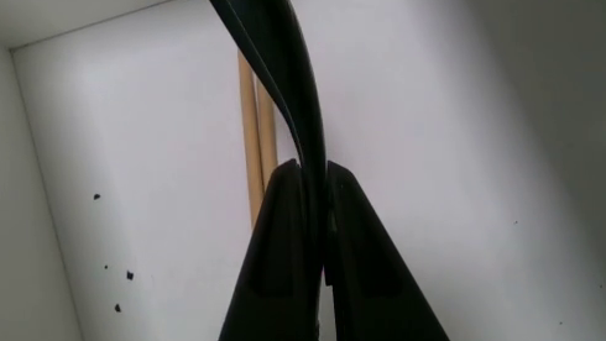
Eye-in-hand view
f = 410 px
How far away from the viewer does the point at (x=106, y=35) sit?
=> 20 cm.
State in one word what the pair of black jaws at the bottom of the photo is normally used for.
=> Gripping
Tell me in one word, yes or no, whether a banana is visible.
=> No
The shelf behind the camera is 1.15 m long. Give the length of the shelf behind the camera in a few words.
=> 1.15 m
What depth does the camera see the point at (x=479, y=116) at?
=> 20 cm.
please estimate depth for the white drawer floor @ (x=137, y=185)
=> 19 cm.
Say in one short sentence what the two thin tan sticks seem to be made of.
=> The sticks seem to be made of wood.
